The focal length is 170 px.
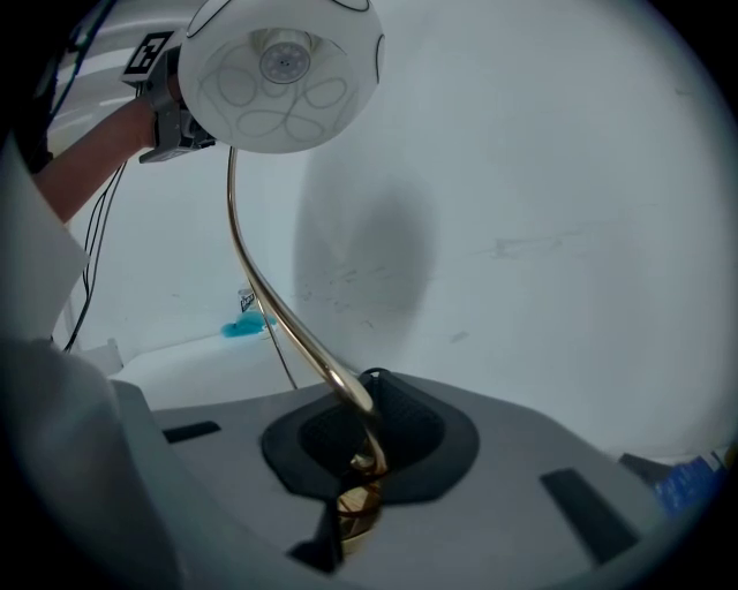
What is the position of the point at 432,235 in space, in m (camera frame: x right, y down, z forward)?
(0.063, -0.058, 0.168)

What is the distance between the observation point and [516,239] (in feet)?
0.38

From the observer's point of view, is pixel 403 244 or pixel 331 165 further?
pixel 331 165

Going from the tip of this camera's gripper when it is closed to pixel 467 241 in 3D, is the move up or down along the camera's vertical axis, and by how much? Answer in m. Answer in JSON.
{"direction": "up", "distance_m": 0.100}

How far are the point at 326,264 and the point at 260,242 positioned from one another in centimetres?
48.3

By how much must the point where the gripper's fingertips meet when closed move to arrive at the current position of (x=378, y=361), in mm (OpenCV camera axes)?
(18, 52, 148)

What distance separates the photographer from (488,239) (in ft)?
0.43

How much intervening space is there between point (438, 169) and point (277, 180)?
1.779 ft

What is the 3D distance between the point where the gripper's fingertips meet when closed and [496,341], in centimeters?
12.6

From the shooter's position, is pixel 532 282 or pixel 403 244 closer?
pixel 532 282

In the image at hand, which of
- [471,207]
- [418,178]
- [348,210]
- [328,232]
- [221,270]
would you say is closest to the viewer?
[471,207]

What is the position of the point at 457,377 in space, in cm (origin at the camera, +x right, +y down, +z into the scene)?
(9.4, 9.3, 16.8)

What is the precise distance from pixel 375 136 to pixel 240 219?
636 millimetres

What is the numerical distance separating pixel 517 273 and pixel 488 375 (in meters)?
0.10

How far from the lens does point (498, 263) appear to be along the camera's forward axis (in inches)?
5.05

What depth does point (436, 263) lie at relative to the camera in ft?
0.56

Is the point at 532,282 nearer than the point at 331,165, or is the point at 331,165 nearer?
the point at 532,282

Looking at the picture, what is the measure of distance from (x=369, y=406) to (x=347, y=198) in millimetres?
268

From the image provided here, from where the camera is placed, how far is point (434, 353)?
0.19 meters

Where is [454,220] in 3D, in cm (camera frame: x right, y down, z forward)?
(7.9, -6.8, 14.9)

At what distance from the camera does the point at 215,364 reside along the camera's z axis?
0.31 meters

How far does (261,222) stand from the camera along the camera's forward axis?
1.972ft

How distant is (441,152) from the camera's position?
14.1 centimetres

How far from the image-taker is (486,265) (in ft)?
0.45

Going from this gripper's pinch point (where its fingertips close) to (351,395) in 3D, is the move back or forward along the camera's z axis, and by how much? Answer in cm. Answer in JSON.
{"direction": "back", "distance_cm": 2.7}

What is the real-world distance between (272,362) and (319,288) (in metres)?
0.19

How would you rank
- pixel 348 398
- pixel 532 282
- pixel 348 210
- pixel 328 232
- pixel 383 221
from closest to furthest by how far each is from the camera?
pixel 348 398, pixel 532 282, pixel 383 221, pixel 348 210, pixel 328 232
